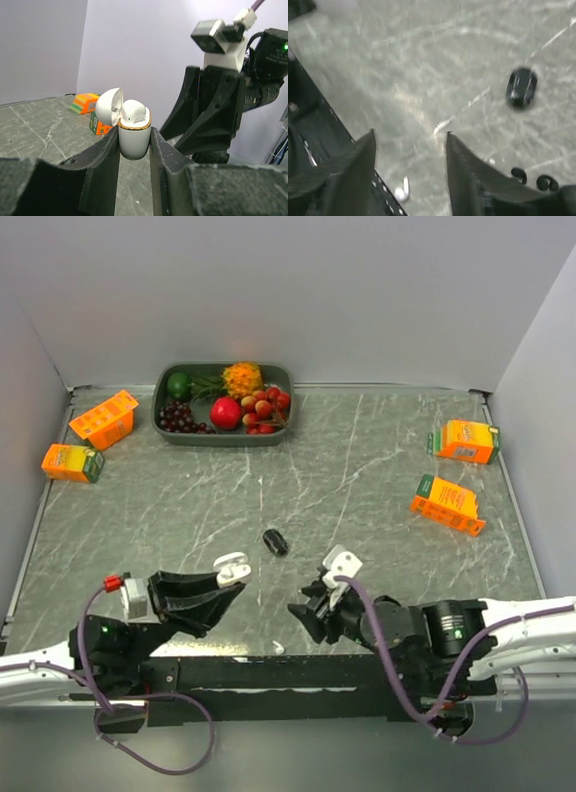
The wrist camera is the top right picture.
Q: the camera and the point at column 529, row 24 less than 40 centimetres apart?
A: nope
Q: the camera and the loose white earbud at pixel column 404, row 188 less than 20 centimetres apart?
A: nope
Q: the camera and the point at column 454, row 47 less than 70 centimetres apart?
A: yep
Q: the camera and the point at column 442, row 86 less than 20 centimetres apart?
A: nope
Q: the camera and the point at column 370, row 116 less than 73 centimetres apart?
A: yep
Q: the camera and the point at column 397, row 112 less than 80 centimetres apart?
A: yep
